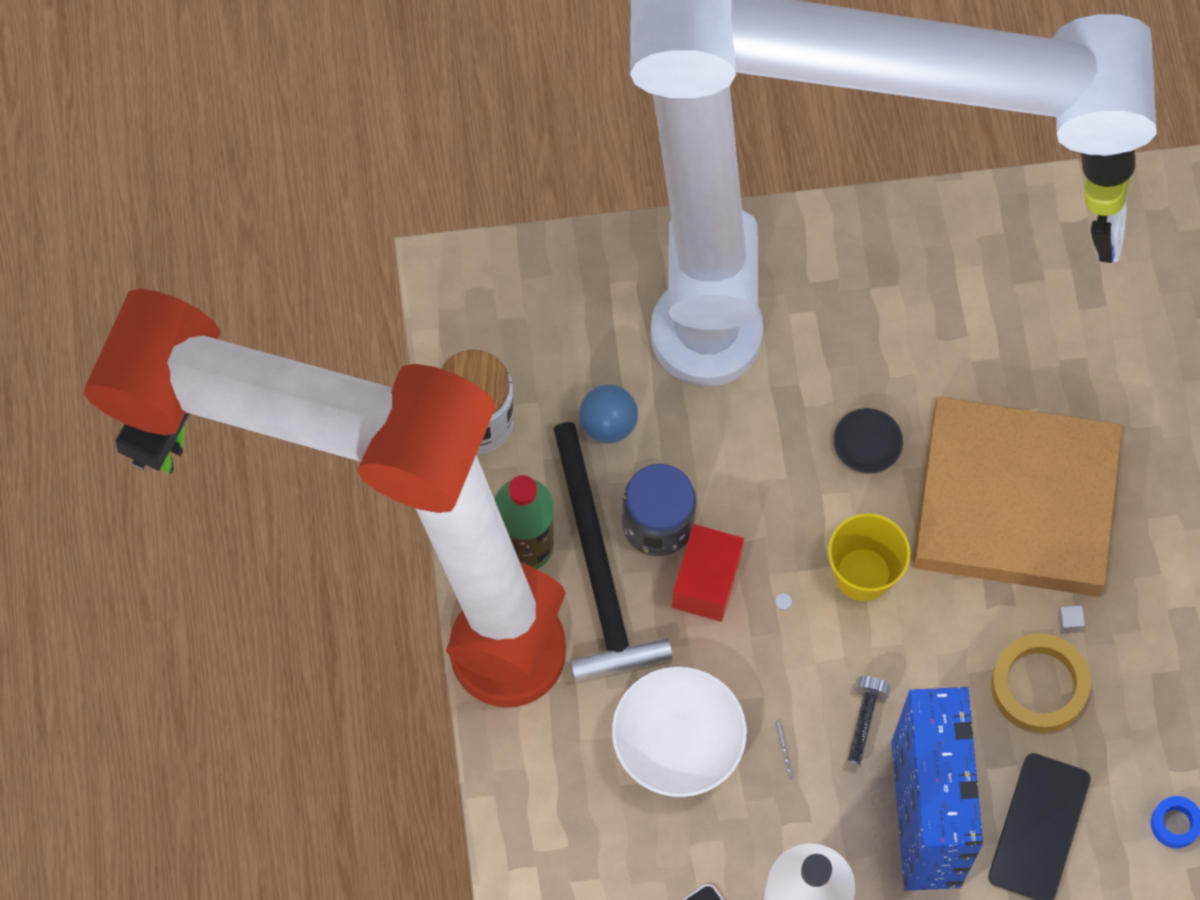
[INFO] range to the box @ (1018, 496): 11.7ft.
[INFO] lens-to-bolt @ (866, 712) distance: 11.4ft.
[INFO] the jar @ (658, 510) depth value: 11.5ft.
[INFO] distant one of point (599, 8), point (495, 638): Point (599, 8).
[INFO] spatial distance the bolt @ (866, 712) to point (343, 473): 4.0ft.
[INFO] point (639, 544) z distance from camera: 11.7ft.
